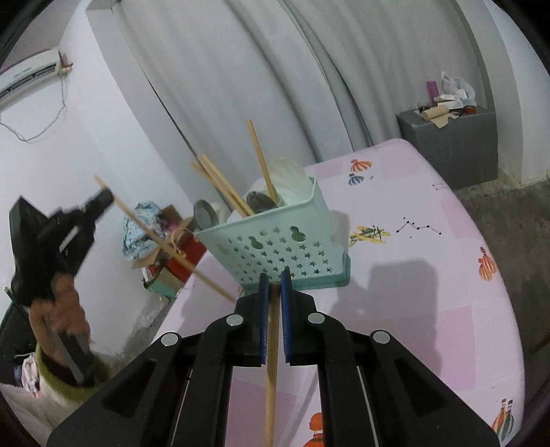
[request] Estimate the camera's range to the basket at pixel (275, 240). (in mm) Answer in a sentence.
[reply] From the viewpoint of this photo, the basket at pixel (275, 240) is 249mm away.
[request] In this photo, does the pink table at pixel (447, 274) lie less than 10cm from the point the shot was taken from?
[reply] no
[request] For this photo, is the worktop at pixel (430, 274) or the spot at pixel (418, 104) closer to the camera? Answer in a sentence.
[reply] Between the worktop at pixel (430, 274) and the spot at pixel (418, 104), the one that comes first in depth is the worktop at pixel (430, 274).
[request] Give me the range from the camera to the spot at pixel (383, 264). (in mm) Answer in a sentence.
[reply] The camera is separated from the spot at pixel (383, 264) by 258mm.
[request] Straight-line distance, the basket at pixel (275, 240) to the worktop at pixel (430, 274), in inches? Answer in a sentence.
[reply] The real-world distance between the basket at pixel (275, 240) and the worktop at pixel (430, 274) is approximately 8.0in.
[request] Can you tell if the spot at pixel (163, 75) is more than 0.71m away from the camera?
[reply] yes
